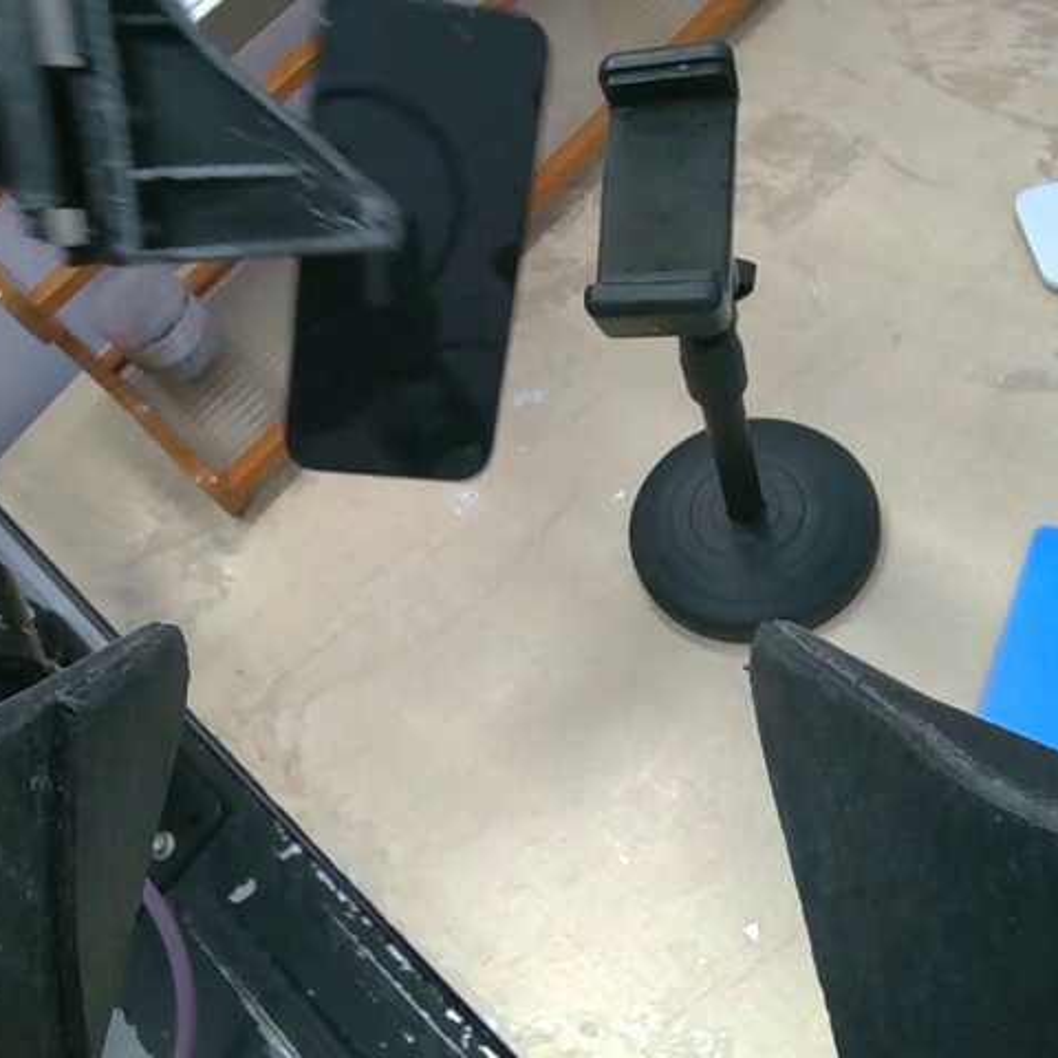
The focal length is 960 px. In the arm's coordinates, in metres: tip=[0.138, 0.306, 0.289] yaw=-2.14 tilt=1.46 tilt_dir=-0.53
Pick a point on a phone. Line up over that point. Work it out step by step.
Phone: at (415, 245)
Where the gripper would land: (730, 940)
Error right in the picture ≈ -0.040 m
Error up in the picture ≈ 0.169 m
Picture right, in the arm's axes = (cos(yaw), sin(yaw)) = (cos(-2.14), sin(-2.14)) = (-0.539, -0.842)
Picture up, in the arm's axes = (-sin(yaw), cos(yaw)) = (0.842, -0.539)
Move = error right × picture right + error up × picture up = -0.040 × (-0.539, -0.842) + 0.169 × (0.842, -0.539) = (0.164, -0.057) m
Goal = tip + move = (0.138, 0.306) + (0.164, -0.057) = (0.302, 0.249) m
Distance to move = √(0.164² + (-0.057)²) = 0.174 m
Lined up to begin with (within 0.02 m)? 0.174 ≥ 0.02, so no
